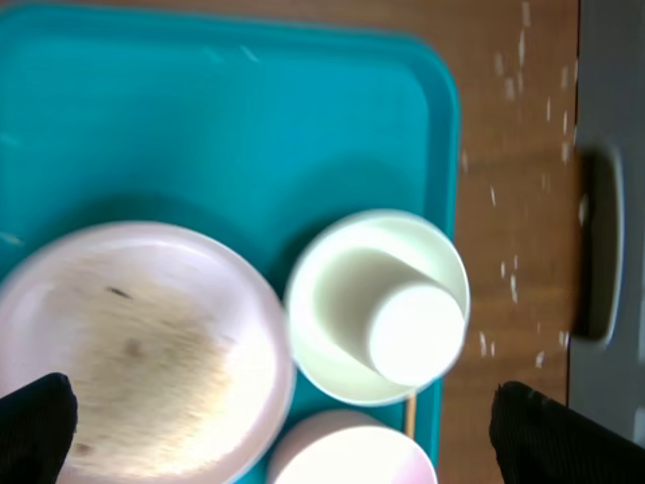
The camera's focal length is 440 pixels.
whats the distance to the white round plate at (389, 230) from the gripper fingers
approx 184 mm
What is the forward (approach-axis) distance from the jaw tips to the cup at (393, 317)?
Roughly 114 mm.
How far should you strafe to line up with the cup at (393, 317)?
About 56 mm to the right.
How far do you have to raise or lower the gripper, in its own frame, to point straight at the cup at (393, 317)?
In the end effector's frame, the vertical correction needed to align with the cup at (393, 317) is 61 mm down.
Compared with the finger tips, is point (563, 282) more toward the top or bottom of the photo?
Point (563, 282) is nearer the top of the photo than the finger tips.
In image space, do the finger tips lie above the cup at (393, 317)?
No.
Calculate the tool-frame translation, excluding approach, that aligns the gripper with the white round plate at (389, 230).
Move 63 mm to the right and 37 mm down.
